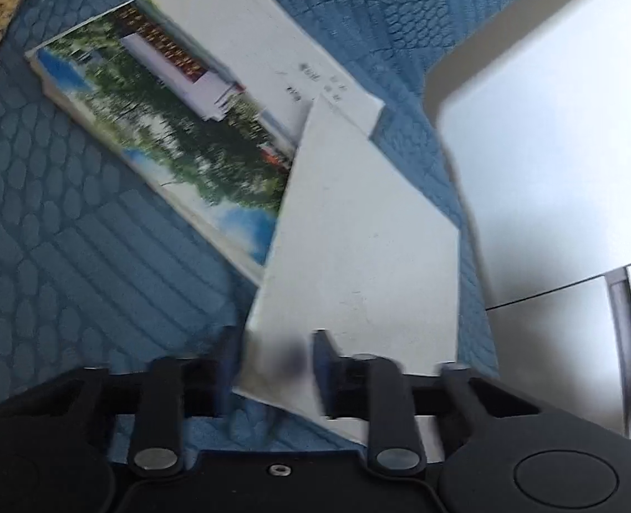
<question>Tell me how far it is between the blue textured seat cover seen at <58, 250> and the surface at <527, 181>. (in inches) Number only.</question>
<answer>17.1</answer>
<question>please estimate depth for the blue textured seat cover seen at <58, 250>
(in inches) Number only.</question>
<answer>5.1</answer>
<question>Let me know whether the plain white booklet seen at <364, 267> is farther from the camera than 5.2 inches.</question>
<answer>Yes</answer>
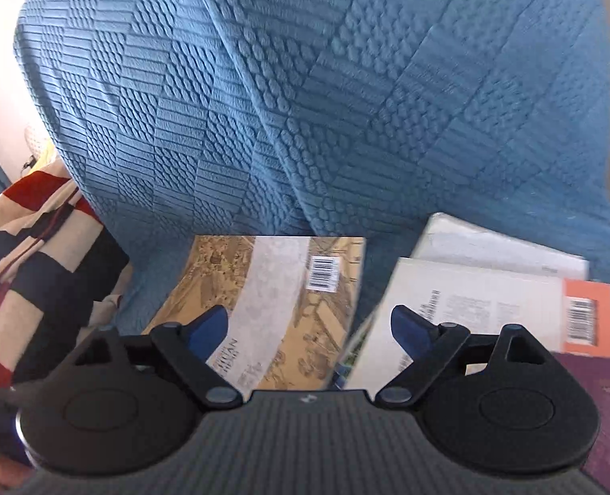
<question>Tell me how far it is between the white book seen at <465, 311> and the surface at <434, 315>. (in inches) Number only.</question>
<answer>1.0</answer>
<question>please estimate depth for the white book seen at <465, 311>
(in inches) Number only.</question>
<answer>8.0</answer>
<question>Let me know whether the surface at <430, 122> is farther from the camera than 14 inches.</question>
<answer>No</answer>
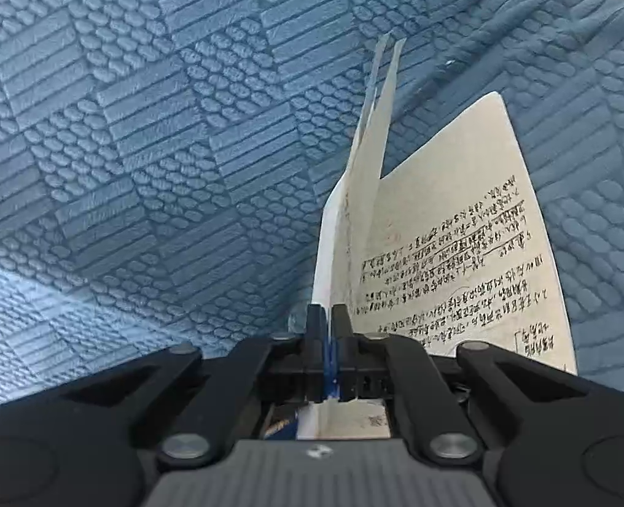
<question>Tell me how far it is between the surface at <464, 98> and the printed sheet seen at <484, 257>. (in inches) Number only.</question>
<answer>4.0</answer>
<question>please estimate depth for the printed sheet seen at <484, 257>
(in inches) Number only.</question>
<answer>8.3</answer>
<question>Let me know whether the surface at <392, 149> is farther from the camera than 30 inches.</question>
<answer>No</answer>
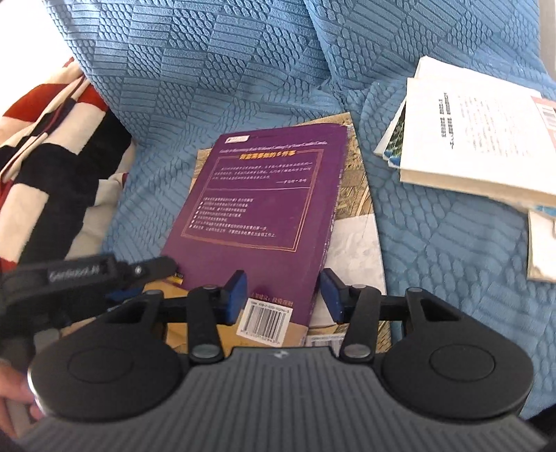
<question>Tell me how far it is between the tan book seen at <358, 195> and the blue textured cover seen at <208, 70>. (in inches) Number only.</question>
<answer>11.1</answer>
<question>please estimate depth for the surface at <83, 233>
(in inches) Number only.</question>
<answer>12.0</answer>
<question>Let me know whether the tan book seen at <358, 195> is farther from the camera than 4 inches.</question>
<answer>Yes</answer>
